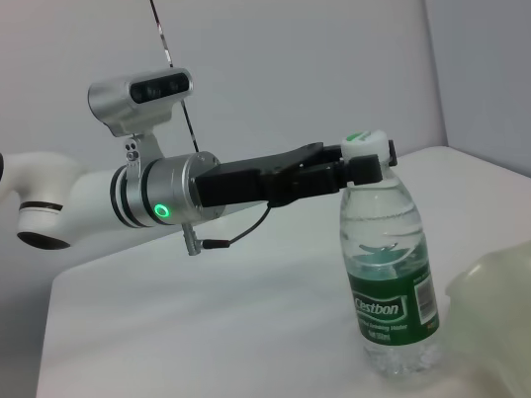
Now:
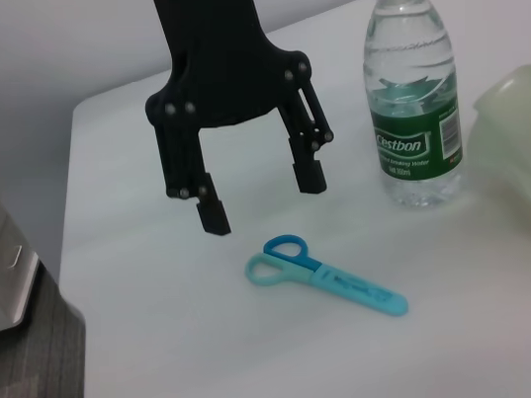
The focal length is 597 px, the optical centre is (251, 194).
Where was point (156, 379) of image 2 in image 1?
out of view
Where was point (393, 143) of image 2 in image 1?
[371, 306]
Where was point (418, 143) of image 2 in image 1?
[396, 307]
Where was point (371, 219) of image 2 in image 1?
[353, 386]
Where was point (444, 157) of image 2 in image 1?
[421, 322]
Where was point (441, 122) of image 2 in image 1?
[416, 287]
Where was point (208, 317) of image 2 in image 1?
out of view
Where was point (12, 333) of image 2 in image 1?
out of view
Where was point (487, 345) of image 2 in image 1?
out of view
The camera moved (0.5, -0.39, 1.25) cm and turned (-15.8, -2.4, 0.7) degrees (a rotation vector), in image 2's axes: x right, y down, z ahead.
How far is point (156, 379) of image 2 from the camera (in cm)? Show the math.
Match in image 1: out of view, so can't triangulate
Depth: about 38.6 cm
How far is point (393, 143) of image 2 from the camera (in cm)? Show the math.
Match in image 1: (371, 306)
Lens distortion: small
Corrected for the turn = (371, 306) rotated by (15.8, 2.4, -0.7) degrees = (396, 139)
Shift in y = 139 - 143 = -4 px, too small to triangulate
Depth: about 41.8 cm
